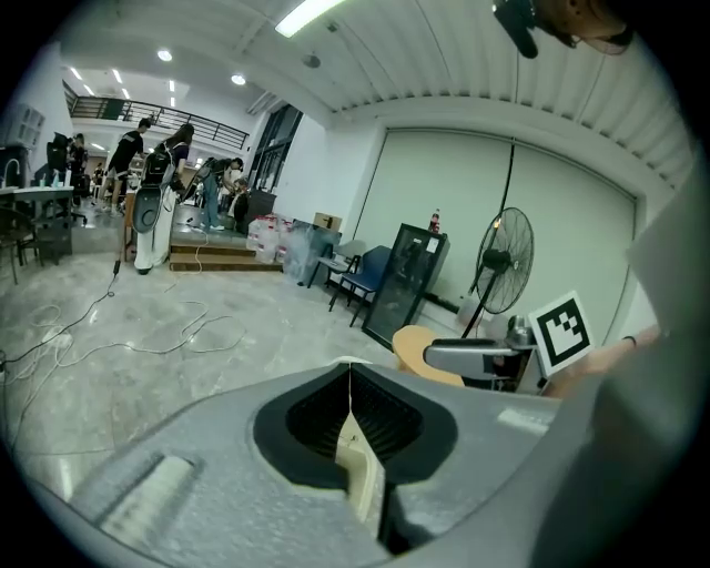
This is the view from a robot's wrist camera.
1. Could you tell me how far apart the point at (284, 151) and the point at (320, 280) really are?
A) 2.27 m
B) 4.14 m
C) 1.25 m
B
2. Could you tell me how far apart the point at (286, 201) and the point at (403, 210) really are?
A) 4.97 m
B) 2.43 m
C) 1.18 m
B
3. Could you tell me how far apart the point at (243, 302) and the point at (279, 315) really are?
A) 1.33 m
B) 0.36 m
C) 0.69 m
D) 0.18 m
B
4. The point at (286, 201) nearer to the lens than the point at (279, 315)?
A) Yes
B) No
B
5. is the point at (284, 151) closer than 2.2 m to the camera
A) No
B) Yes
A
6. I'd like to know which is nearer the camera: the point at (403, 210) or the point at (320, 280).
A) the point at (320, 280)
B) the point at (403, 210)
B
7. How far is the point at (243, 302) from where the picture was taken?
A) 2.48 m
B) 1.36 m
B
